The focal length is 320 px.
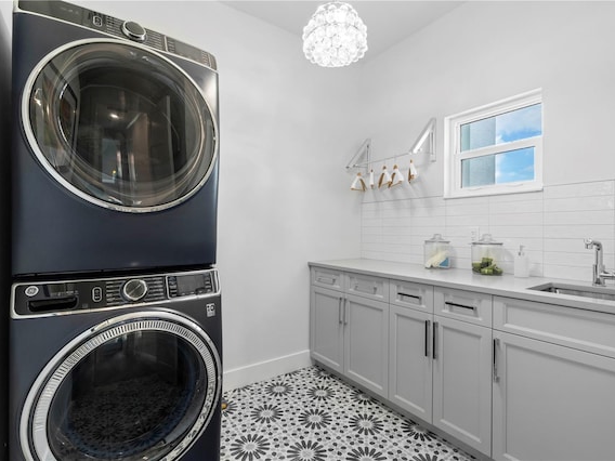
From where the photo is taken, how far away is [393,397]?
2.04m

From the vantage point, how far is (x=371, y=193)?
3.06 metres

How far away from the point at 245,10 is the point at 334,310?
2.40m

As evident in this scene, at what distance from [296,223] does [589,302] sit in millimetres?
1916

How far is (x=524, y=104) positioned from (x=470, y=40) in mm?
643

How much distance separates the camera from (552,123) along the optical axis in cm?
193

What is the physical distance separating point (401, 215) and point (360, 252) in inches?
22.9

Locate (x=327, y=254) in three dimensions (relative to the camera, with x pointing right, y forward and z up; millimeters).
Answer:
(180, 2917, -219)

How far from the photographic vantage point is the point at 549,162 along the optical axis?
1.95 m

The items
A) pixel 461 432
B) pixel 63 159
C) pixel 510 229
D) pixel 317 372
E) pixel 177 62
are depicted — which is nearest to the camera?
pixel 63 159

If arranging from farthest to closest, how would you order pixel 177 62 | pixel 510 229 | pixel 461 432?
1. pixel 510 229
2. pixel 461 432
3. pixel 177 62

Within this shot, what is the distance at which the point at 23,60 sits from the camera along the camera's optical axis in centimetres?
93

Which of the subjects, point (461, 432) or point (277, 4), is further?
point (277, 4)

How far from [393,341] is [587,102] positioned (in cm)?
175

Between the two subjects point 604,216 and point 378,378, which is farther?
point 378,378

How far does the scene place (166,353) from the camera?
1.13 m

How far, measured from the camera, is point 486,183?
2.37 meters

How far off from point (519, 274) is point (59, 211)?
226cm

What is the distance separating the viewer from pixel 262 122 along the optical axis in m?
2.54

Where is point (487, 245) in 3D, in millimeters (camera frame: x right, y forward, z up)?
(1177, 2119, -96)

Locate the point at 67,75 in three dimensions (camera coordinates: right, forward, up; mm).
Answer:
(-742, 998, 480)

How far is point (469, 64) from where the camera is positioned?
2369mm

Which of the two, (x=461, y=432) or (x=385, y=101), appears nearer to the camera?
(x=461, y=432)
